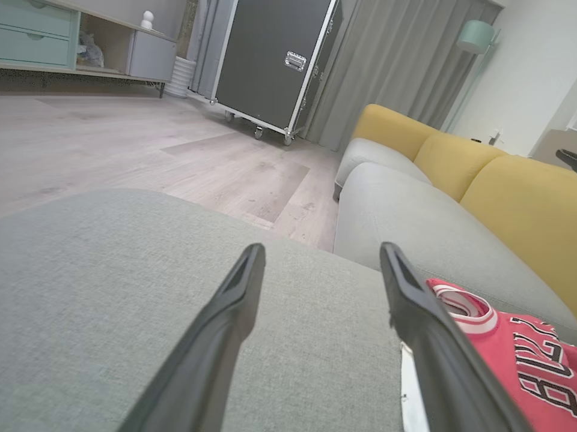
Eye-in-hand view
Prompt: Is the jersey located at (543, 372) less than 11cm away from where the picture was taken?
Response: No

